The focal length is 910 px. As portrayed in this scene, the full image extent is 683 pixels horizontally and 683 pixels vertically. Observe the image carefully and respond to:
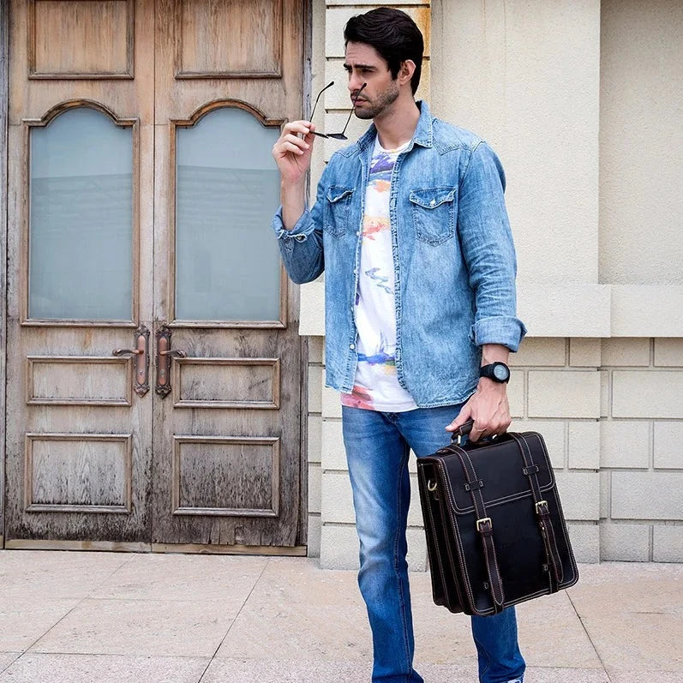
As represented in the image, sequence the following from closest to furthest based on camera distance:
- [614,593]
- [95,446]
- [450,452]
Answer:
[450,452]
[614,593]
[95,446]

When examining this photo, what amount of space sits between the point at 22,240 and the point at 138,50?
1.21 meters

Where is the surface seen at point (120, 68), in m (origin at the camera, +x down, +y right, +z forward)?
(-1.48, -1.19, 4.94)

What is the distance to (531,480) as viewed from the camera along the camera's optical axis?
2.46 m

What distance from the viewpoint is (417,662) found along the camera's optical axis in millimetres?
3357

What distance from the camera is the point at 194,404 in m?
4.92

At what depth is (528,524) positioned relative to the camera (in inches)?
95.4

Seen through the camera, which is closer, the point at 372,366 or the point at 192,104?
the point at 372,366

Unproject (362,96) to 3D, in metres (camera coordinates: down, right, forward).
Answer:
(-0.69, 0.06, 2.57)

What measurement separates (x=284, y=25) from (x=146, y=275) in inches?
60.1

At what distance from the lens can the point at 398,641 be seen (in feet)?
8.82

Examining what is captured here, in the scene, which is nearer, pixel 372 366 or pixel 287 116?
pixel 372 366

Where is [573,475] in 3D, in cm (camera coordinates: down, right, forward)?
(69, 119, 468)

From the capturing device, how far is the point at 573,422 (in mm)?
4664

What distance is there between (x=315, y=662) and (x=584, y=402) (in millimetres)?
2061

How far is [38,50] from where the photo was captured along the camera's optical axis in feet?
16.3

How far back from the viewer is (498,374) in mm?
2443

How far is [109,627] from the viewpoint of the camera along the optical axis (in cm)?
372

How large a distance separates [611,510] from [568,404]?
2.03ft

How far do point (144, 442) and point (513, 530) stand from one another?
9.79 ft

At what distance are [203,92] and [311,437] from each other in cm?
194

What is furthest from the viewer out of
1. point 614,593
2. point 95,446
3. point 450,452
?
point 95,446
